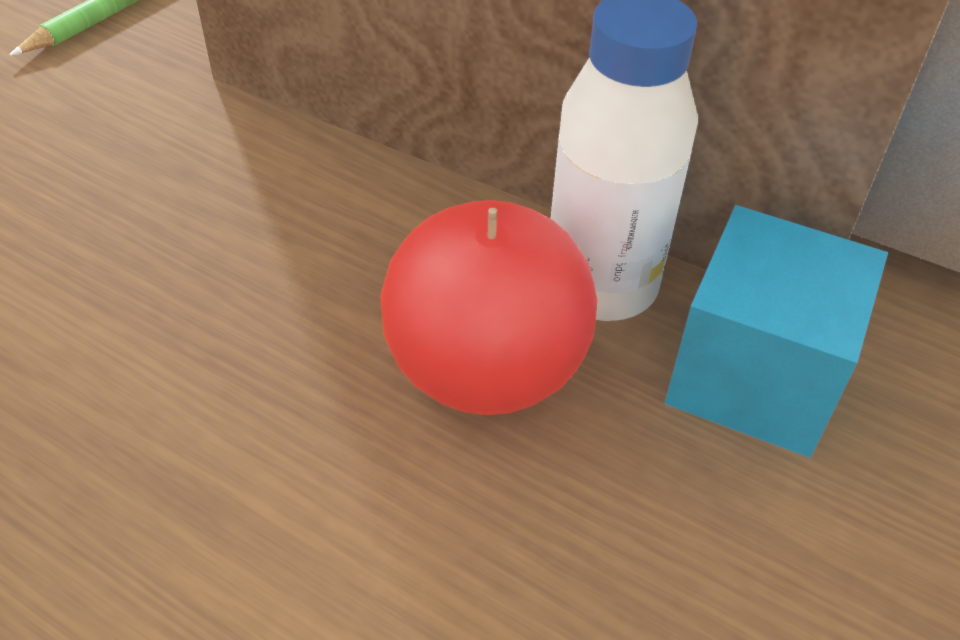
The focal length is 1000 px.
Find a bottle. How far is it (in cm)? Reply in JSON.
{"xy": [627, 149], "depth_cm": 30.3}
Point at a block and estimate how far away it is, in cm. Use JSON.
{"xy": [775, 329], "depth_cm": 29.5}
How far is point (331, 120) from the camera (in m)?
0.429
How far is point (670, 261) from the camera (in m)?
0.381
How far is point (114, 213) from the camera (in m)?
0.392
